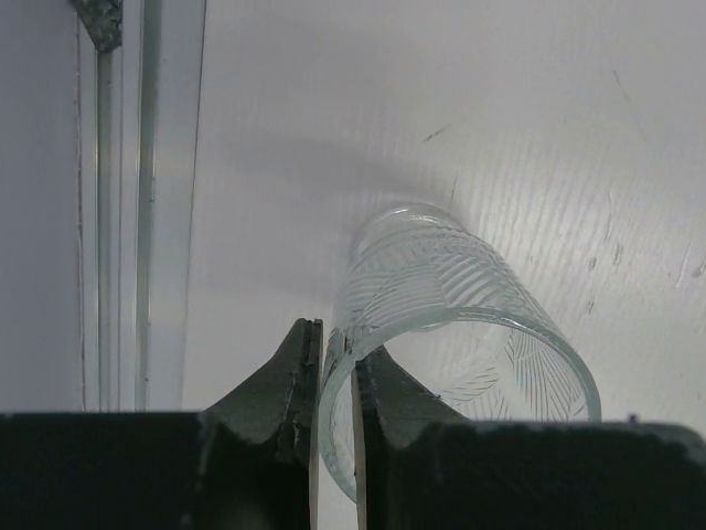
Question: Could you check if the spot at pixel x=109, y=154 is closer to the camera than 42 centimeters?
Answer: yes

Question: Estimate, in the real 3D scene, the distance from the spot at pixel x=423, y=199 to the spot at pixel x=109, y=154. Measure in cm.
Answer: They're about 17.3 centimeters apart.

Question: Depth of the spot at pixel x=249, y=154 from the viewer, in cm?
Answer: The depth is 21.5 centimeters.

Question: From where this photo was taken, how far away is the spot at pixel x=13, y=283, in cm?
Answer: Around 25.1 centimeters.

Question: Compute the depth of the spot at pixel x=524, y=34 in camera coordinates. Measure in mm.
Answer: Roughly 192 millimeters from the viewpoint.

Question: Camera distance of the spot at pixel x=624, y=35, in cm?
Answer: It's about 18.9 centimeters away.

